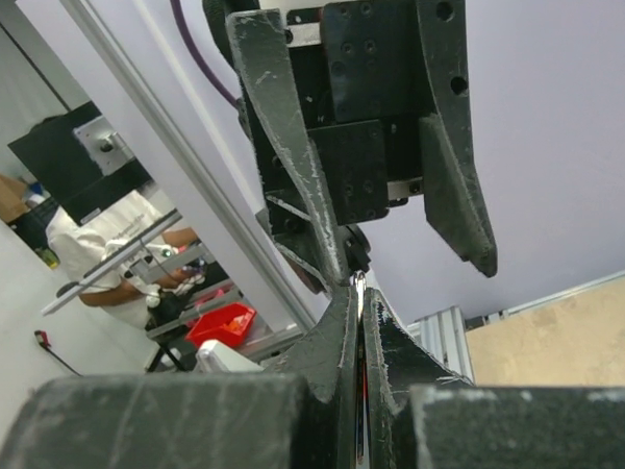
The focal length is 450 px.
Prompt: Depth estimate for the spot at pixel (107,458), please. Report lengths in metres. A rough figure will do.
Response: Roughly 0.03 metres.

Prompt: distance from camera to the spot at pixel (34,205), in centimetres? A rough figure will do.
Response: About 290 centimetres from the camera.

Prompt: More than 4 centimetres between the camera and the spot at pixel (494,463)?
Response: no

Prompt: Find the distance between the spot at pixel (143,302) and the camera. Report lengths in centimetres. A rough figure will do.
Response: 177 centimetres.

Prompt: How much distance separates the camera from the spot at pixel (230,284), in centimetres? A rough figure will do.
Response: I'd estimate 172 centimetres.

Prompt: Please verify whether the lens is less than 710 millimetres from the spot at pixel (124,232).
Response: no

